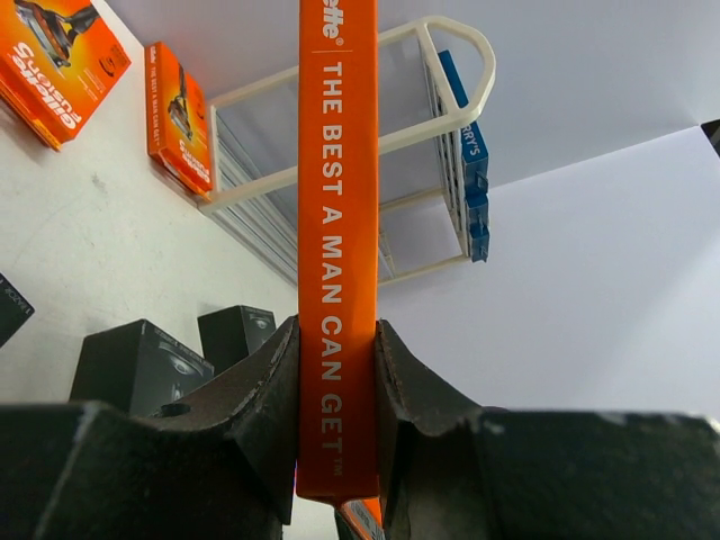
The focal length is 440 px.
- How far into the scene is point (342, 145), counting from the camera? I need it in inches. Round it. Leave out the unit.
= 5
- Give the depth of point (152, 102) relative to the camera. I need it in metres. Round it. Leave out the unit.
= 0.53
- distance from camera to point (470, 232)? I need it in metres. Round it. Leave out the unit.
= 0.81
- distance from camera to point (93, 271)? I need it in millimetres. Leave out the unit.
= 369
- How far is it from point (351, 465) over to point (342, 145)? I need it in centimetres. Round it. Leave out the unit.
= 9
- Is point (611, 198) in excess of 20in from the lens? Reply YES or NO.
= YES.
